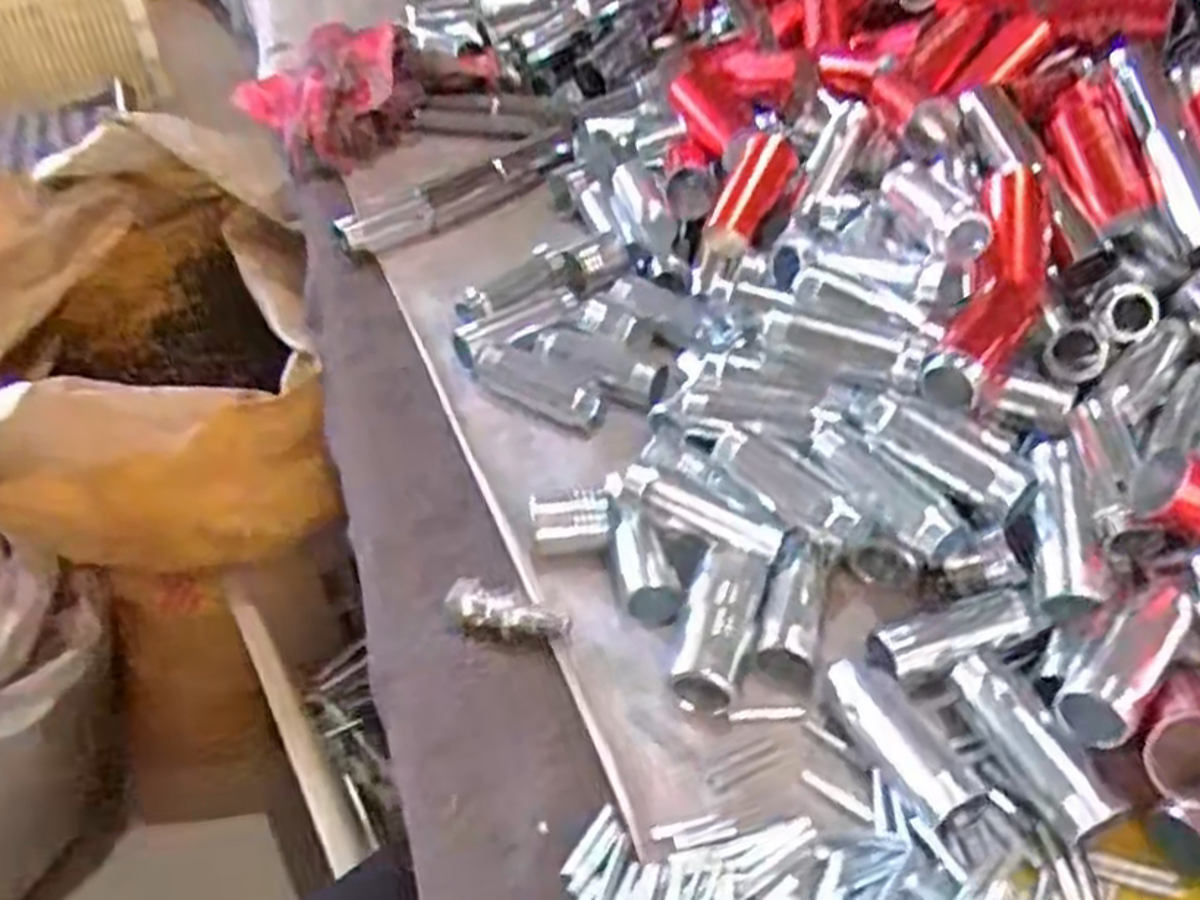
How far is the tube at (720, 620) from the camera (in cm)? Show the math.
Edges: (736, 549), (699, 713)
Actual span ≈ 6.7 cm
Apparent span = √((736 - 699)² + (713 - 549)²) = 168 px
Focal length ≈ 980 px
Depth = focal length × actual span / apparent span = 980 × 6.7 / 168 = 39.1 cm
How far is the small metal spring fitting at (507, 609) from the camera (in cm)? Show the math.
Edges: (446, 593), (566, 635)
Actual span ≈ 5.1 cm
Apparent span = √((566 - 446)² + (635 - 593)²) = 127 px
Depth = focal length × actual span / apparent span = 980 × 5.1 / 127 = 39.4 cm
